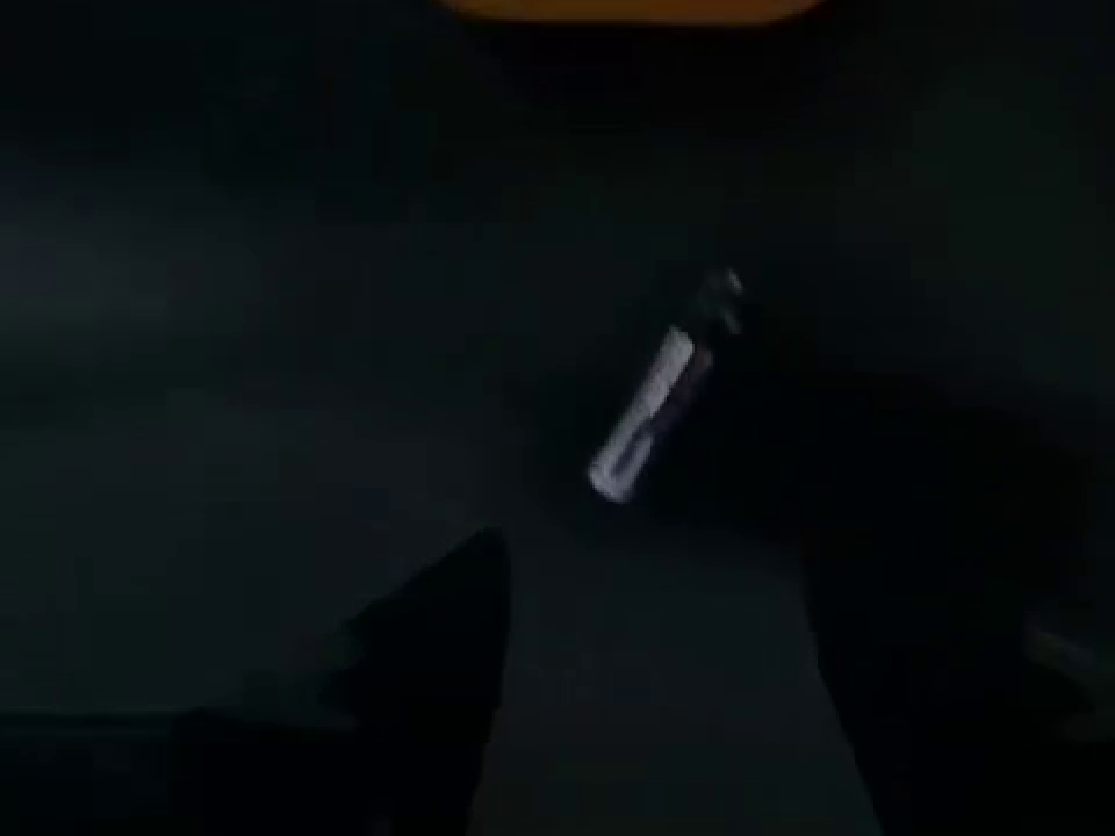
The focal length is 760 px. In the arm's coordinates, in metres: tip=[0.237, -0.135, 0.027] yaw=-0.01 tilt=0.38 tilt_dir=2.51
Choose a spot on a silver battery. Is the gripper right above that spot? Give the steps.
Silver battery: pixel (658, 419)
Spot straight below the gripper: (696, 495)
Error right in the image ≈ -0.007 m
Error up in the image ≈ 0.014 m
Image right, in the arm's axes = (cos(yaw), sin(yaw)) = (cos(-0.01), sin(-0.01)) = (1.000, -0.010)
Image up, in the arm's axes = (-sin(yaw), cos(yaw)) = (0.010, 1.000)
Move = error right × image right + error up × image up = -0.007 × (1.000, -0.010) + 0.014 × (0.010, 1.000) = (-0.007, 0.014) m
New position = tip + move = (0.237, -0.135) + (-0.007, 0.014) = (0.230, -0.121) m
Distance to move = √((-0.007)² + 0.014²) = 0.016 m
Lined up (within 0.02 m)? 0.016 < 0.02, so yes
